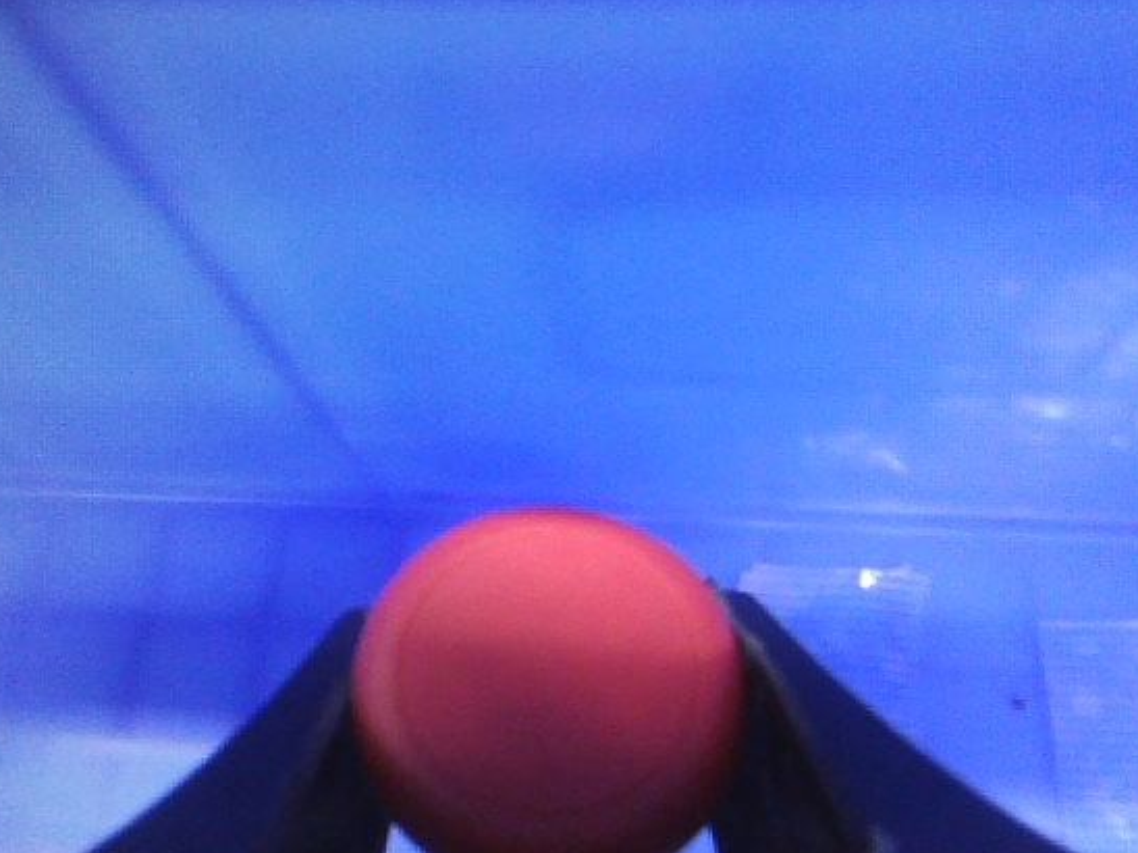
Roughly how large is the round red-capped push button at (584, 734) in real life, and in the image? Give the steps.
Real size ≈ 3.6 cm
Opposite edges: (410, 560), (688, 838)
Size in pixels = √((688 - 410)² + (838 - 560)²) = 393 px
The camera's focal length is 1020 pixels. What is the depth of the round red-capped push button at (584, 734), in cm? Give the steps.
Depth = focal length · real size / size in pixels = 1020 · 3.6 / 393 = 9.3 cm
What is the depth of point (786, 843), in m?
0.083
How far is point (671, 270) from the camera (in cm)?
11.5
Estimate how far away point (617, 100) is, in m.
0.091
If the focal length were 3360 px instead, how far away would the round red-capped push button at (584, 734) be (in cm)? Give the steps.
Depth = focal length · real size / size in pixels = 3360 · 3.6 / 393 = 30.8 cm
